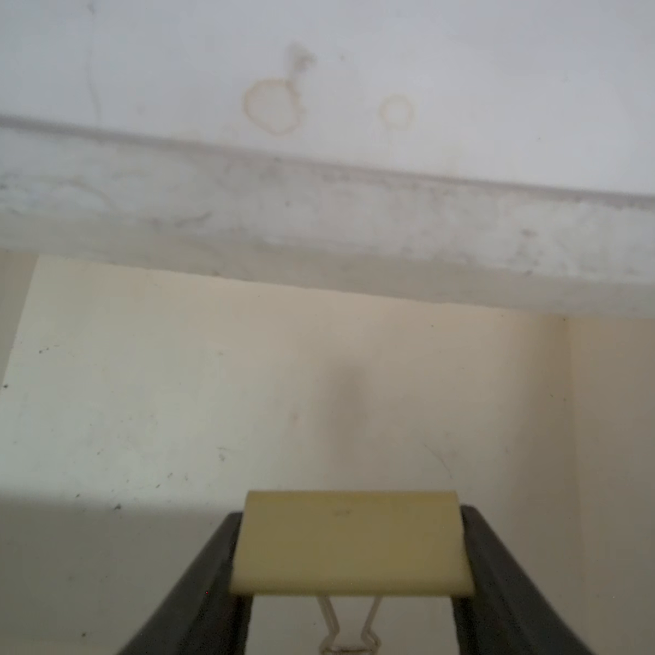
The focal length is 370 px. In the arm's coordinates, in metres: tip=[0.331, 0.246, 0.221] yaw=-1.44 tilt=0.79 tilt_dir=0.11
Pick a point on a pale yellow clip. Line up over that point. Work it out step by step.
Pale yellow clip: at (352, 545)
Spot straight below the gripper: (349, 529)
Gap right in the image ≈ 0.000 m
Gap up in the image ≈ 0.001 m
Image right, in the arm's axes = (cos(yaw), sin(yaw)) = (cos(-1.44), sin(-1.44)) = (0.130, -0.991)
Image up, in the arm's axes = (-sin(yaw), cos(yaw)) = (0.991, 0.130)
Move = gap right * image right + gap up * image up = 0.000 * (0.130, -0.991) + 0.001 * (0.991, 0.130) = (0.001, 0.000) m
Goal = tip + move = (0.331, 0.246) + (0.001, 0.000) = (0.332, 0.246) m
Length of the move = sqrt(0.001^2 + 0.000^2) = 0.001 m
Lined up before moving (within 0.02 m)? 0.001 < 0.02, so yes
